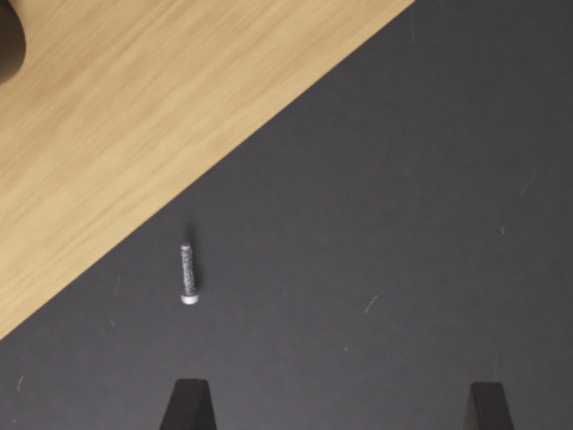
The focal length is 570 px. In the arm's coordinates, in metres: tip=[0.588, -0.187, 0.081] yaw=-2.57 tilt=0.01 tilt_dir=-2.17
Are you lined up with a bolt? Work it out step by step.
Bolt: at (190, 288)
Spot straight below the gripper: (345, 182)
Error right in the image ≈ -0.068 m
Error up in the image ≈ -0.050 m
Image right, in the arm's axes = (cos(yaw), sin(yaw)) = (cos(-2.57), sin(-2.57)) = (-0.841, -0.541)
Image up, in the arm's axes = (-sin(yaw), cos(yaw)) = (0.541, -0.841)
Move = error right × image right + error up × image up = -0.068 × (-0.841, -0.541) + (-0.050) × (0.541, -0.841) = (0.030, 0.079) m
New position = tip + move = (0.588, -0.187) + (0.030, 0.079) = (0.618, -0.108) m
Length of the move = √(0.030² + 0.079²) = 0.085 m
Lined up (within 0.02 m)? 0.085 ≥ 0.02, so no
